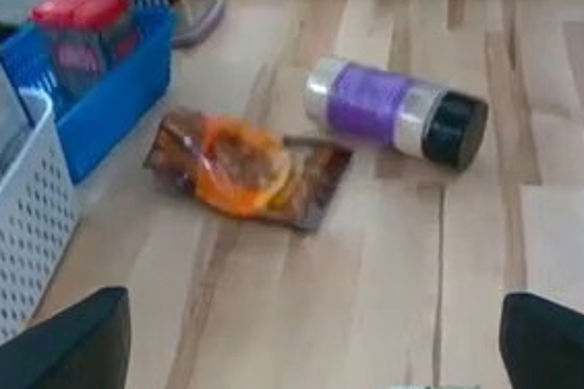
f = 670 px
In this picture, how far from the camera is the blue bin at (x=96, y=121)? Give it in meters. Estimated at 0.457 m.
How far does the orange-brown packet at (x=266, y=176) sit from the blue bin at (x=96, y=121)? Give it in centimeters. I'd say 12.6 cm.
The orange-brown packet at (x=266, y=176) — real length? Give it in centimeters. close to 11.7 cm
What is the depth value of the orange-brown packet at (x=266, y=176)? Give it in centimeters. Close to 42.4 cm.
